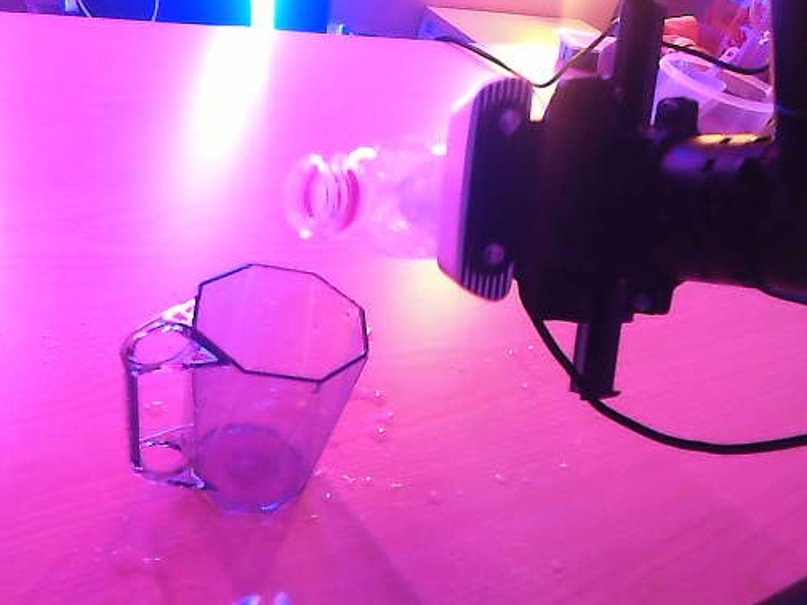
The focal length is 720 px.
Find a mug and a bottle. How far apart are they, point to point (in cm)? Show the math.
Mug: at (269, 343), depth ≈ 33.2 cm
Bottle: at (373, 196), depth ≈ 31.7 cm
Difference across the image ≈ 8.0 cm
Depth difference = 33.2 - 31.7 = 1.5 cm
Total distance = sqrt(difference across the image^2 + depth difference^2) = sqrt(8.0^2 + 1.5^2) = 8.1 cm
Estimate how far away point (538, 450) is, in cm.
44.1
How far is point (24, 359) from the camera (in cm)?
40.3
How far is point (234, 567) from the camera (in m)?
0.34
